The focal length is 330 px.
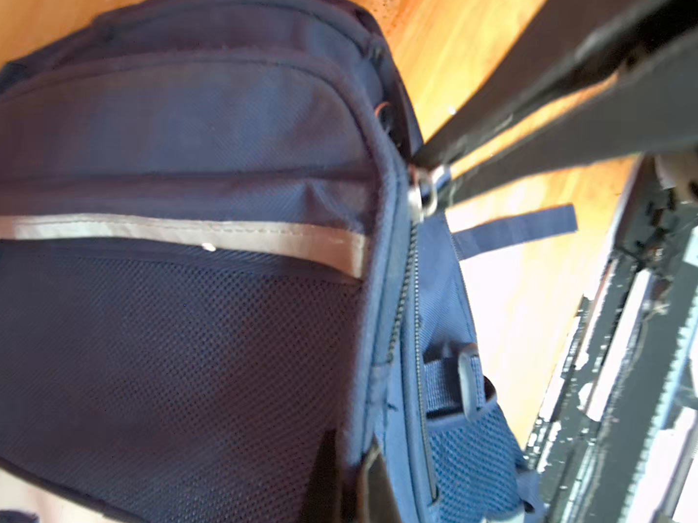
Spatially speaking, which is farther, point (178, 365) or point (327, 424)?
point (178, 365)

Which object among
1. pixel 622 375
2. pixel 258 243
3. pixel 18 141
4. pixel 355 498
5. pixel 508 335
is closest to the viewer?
pixel 355 498

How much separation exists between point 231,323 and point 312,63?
7.8 cm

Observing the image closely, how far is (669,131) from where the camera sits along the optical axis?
0.215 feet

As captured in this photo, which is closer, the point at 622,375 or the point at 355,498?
the point at 355,498

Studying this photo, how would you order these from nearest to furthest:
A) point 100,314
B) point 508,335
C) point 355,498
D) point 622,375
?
point 355,498 < point 100,314 < point 508,335 < point 622,375

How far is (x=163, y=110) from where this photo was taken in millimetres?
112

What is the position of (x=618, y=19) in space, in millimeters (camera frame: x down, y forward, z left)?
(-44, 64, -52)

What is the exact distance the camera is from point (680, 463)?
32.7cm

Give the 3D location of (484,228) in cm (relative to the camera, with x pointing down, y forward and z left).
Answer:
(-2.8, 29.3, -12.0)

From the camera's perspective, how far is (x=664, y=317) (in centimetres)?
32.4

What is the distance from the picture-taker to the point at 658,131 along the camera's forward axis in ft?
0.22

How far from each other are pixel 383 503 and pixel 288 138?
8.8 cm

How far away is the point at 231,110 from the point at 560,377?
342 millimetres

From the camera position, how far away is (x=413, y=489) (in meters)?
0.12

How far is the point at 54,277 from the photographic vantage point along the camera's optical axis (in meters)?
0.14

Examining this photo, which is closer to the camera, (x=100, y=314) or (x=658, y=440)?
(x=100, y=314)

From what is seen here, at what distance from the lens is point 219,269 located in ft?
0.35

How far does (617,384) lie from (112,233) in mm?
413

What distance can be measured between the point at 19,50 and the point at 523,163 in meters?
0.34

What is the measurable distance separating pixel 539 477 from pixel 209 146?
367mm

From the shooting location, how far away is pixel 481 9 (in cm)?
29.3

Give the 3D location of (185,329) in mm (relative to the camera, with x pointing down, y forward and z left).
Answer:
(22, 112, 56)
